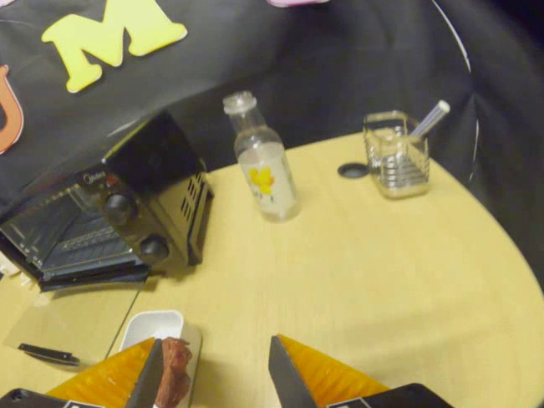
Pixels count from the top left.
Q1. What distance separates the point at [242, 44] from the camera?
A: 501 mm
B: 1033 mm
C: 2129 mm
D: 243 mm
A1. A

Q2. What distance separates the point at [362, 389] from the camera?
A: 324 mm
B: 161 mm
C: 649 mm
D: 80 mm
A2. D

Q3. What distance separates the point at [177, 385] from the camera?
A: 200 mm
B: 129 mm
A3. B

Q4. What distance separates the point at [196, 114] from the camera?
A: 584 mm
B: 403 mm
A4. A

Q5. What distance separates the point at [403, 186] from the camera?
A: 181 mm
B: 342 mm
C: 95 mm
A5. B

